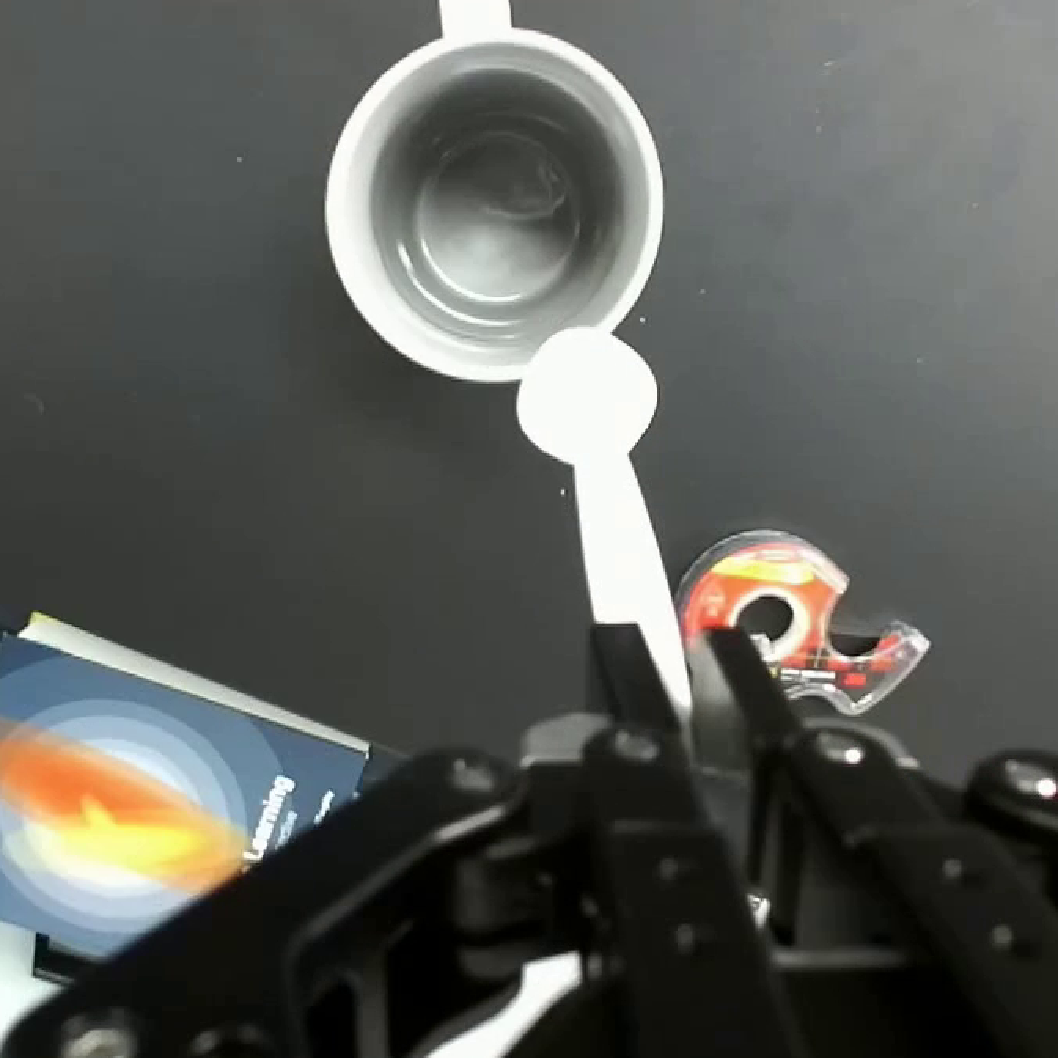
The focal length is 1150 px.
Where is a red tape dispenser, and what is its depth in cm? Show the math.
Pixel: (760, 587)
Endpoints: (695, 561), (903, 679)
Size in pixels = √((903 - 695)² + (679 - 561)²) = 239 px
Actual size ≈ 9.8 cm
Distance from the camera = focal length × actual size / size in pixels = 1150 × 9.8 / 239 = 47.2 cm
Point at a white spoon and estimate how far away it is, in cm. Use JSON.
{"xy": [585, 387], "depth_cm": 28.1}
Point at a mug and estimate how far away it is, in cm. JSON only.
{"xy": [495, 202], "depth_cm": 40.7}
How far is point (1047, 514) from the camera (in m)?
0.441
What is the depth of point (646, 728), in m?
0.133
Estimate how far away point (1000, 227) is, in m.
0.412
